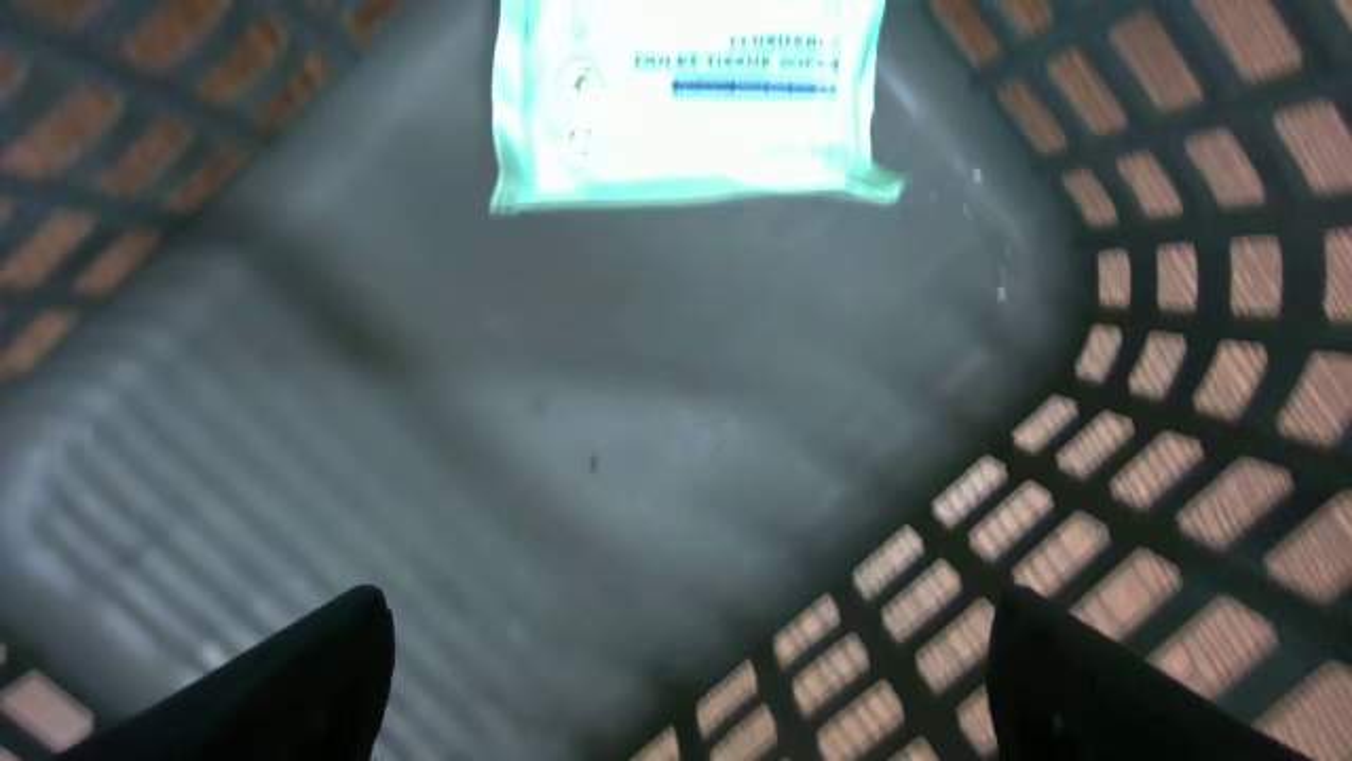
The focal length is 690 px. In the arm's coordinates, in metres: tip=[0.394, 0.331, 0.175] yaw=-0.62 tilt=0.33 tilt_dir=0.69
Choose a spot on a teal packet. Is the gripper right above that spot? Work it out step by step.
Teal packet: pixel (679, 102)
Where the gripper would land: (638, 420)
Gap right in the image ~ 0.011 m
Gap up in the image ~ 0.103 m
Image right, in the arm's axes = (cos(yaw), sin(yaw)) = (cos(-0.62), sin(-0.62)) = (0.814, -0.581)
Image up, in the arm's axes = (-sin(yaw), cos(yaw)) = (0.581, 0.814)
Move = gap right * image right + gap up * image up = 0.011 * (0.814, -0.581) + 0.103 * (0.581, 0.814) = (0.069, 0.077) m
Target = tip + move = (0.394, 0.331) + (0.069, 0.077) = (0.463, 0.408) m
Distance to move = sqrt(0.069**2 + 0.077**2) = 0.103 m
Lined up (within 0.02 m)? 0.103 >= 0.02, so no
